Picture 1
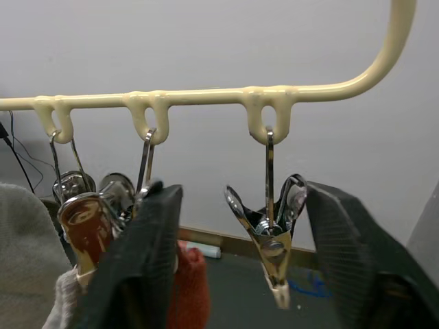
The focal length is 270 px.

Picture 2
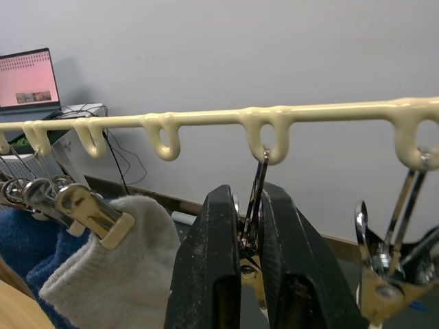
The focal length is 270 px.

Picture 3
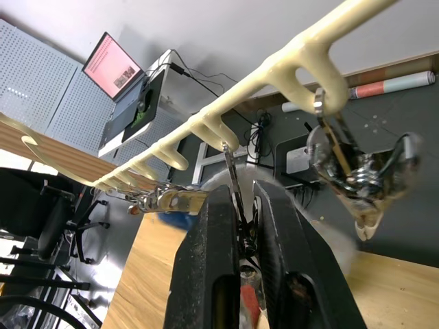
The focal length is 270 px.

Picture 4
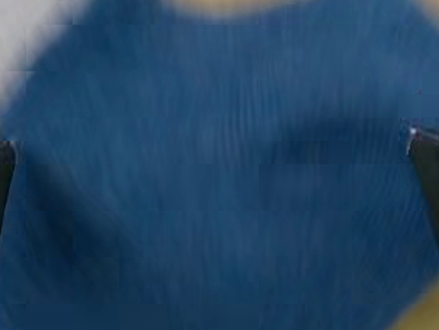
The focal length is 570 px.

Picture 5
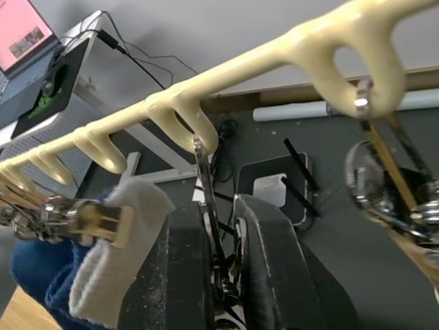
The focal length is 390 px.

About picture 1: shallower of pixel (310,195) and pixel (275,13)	Pixel (310,195)
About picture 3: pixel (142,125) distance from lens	104 cm
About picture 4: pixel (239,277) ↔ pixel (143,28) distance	6 cm
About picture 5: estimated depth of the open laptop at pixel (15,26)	121 cm
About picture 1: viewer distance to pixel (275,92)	10 cm
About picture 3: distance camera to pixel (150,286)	53 cm
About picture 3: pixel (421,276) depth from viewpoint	25 cm
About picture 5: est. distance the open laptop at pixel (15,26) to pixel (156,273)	140 cm
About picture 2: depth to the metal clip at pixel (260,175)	9 cm
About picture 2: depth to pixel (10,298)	34 cm
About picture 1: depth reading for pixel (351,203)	8 cm
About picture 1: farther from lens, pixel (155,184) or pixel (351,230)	Pixel (155,184)
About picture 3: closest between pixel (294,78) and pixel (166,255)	Pixel (294,78)
